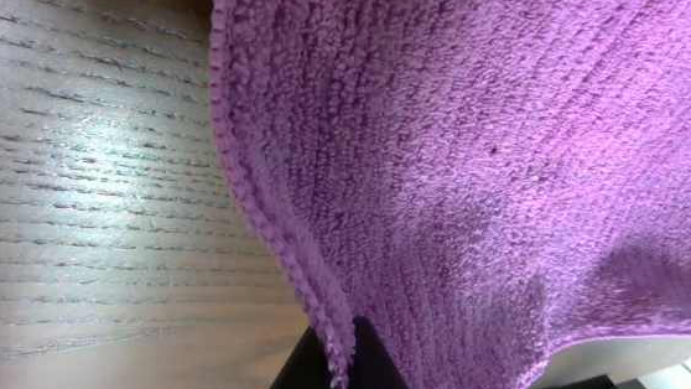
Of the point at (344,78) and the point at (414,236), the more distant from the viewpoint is the point at (414,236).
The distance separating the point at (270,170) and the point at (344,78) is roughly 0.028 m.
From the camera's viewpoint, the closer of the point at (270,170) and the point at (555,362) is the point at (270,170).
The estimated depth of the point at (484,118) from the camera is 0.117 m.
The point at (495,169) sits 0.132 m from the camera.
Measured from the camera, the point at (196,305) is 0.138 m away.
